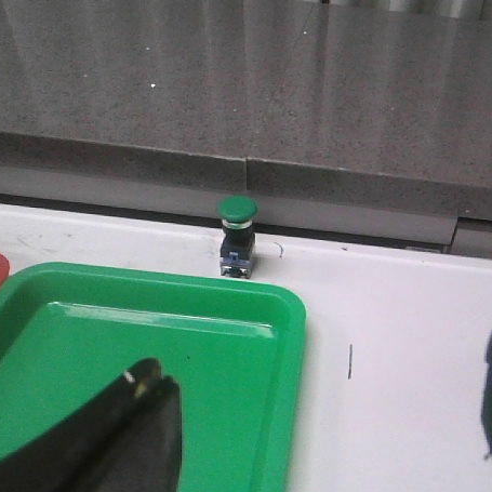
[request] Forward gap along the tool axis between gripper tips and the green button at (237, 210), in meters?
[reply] Roughly 0.380 meters.
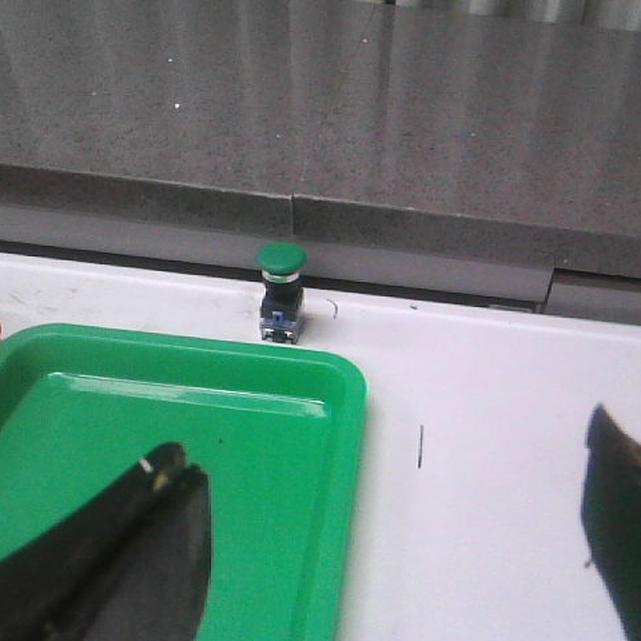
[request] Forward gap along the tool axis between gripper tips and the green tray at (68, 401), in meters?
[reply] Roughly 0.312 meters.
